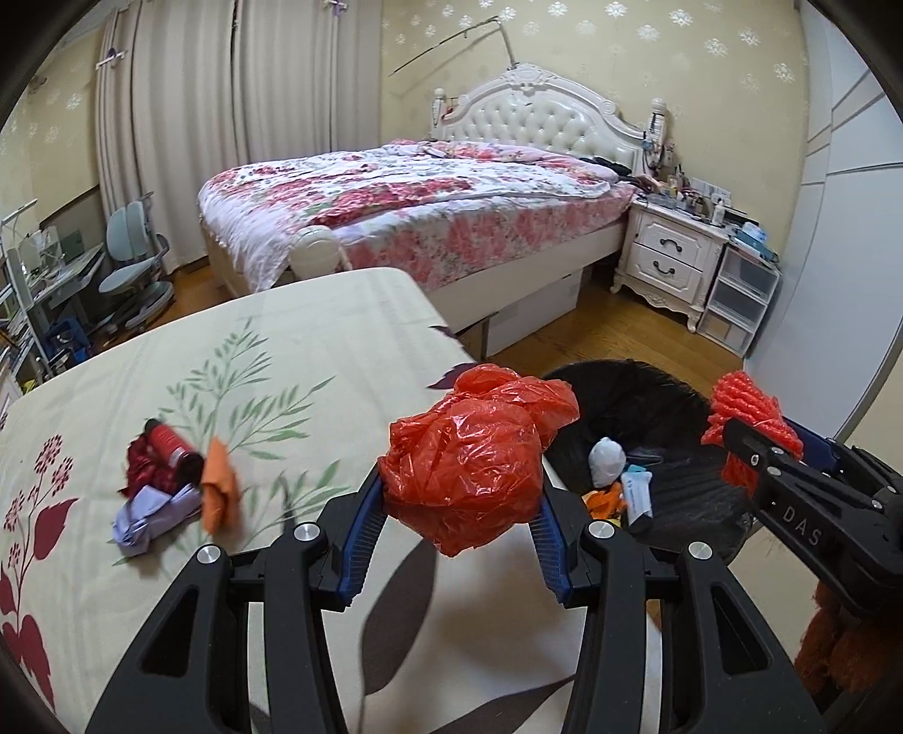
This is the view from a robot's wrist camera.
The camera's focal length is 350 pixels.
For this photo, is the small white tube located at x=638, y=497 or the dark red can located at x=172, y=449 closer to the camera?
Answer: The dark red can.
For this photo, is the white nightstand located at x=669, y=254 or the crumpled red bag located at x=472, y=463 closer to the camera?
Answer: The crumpled red bag.
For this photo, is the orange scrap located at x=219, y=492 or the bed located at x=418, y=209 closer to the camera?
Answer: The orange scrap.
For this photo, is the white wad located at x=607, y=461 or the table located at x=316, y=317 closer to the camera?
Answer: The table.
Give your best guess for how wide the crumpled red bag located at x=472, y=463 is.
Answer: 48 millimetres.
